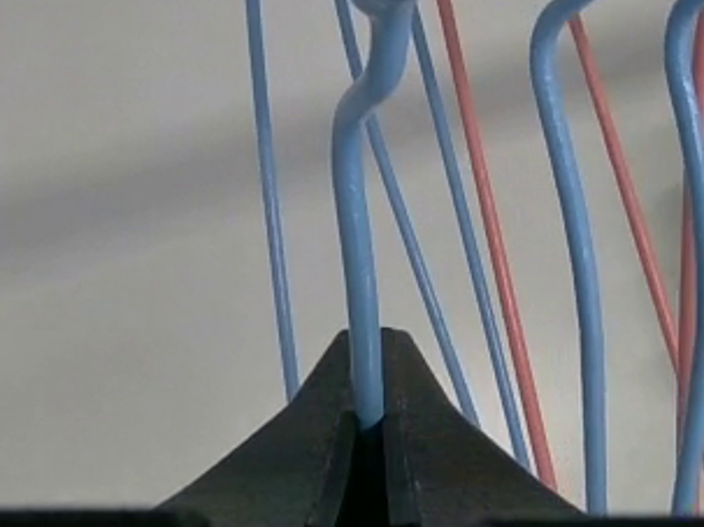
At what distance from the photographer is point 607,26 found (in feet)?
1.957

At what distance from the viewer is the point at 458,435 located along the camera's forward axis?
0.097 m

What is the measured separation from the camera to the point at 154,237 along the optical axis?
527 millimetres

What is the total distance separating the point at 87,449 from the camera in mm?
500

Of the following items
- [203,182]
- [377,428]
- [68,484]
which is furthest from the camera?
[203,182]

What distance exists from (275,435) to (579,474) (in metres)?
0.462

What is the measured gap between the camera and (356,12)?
1.866ft

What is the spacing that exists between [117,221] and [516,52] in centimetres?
27.2

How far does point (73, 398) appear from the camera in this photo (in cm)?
50.4

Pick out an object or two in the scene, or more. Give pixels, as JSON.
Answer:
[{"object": "blue hanger", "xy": [361, 226]}]

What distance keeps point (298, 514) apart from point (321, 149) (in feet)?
1.587

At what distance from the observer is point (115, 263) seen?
0.521 metres

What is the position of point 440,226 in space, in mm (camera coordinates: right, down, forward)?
(54, -23, 551)

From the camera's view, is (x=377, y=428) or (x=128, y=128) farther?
(x=128, y=128)

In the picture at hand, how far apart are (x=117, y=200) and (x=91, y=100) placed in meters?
0.063

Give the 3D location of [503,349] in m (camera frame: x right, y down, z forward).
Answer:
(0.089, 0.050, 0.537)

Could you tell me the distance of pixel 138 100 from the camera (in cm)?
54.2
